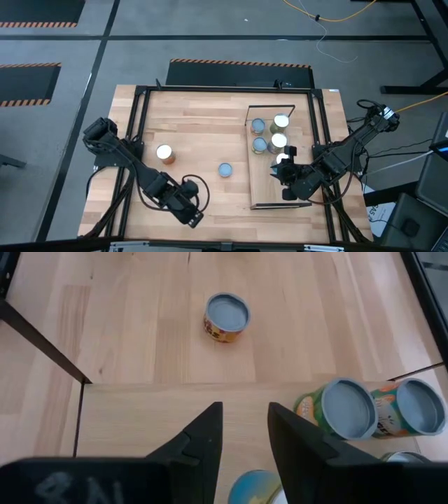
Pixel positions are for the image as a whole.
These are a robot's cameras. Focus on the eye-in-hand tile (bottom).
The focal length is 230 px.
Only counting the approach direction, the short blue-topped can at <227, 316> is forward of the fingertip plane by 0.234 meters.
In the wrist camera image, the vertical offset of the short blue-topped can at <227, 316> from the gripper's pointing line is 0.023 meters up.
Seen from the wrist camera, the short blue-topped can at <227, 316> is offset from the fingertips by 0.007 meters to the left.
